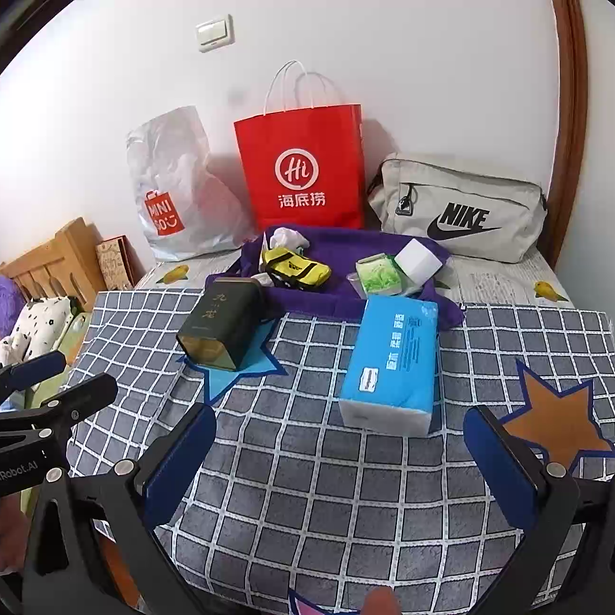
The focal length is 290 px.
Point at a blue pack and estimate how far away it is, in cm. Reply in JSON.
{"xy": [387, 387], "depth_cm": 26.1}
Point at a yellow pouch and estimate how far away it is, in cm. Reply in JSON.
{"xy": [290, 270], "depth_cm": 44.5}
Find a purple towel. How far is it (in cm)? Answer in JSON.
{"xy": [338, 248], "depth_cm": 55.1}
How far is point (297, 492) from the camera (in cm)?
24.5
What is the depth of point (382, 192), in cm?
53.9
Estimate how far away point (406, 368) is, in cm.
27.4
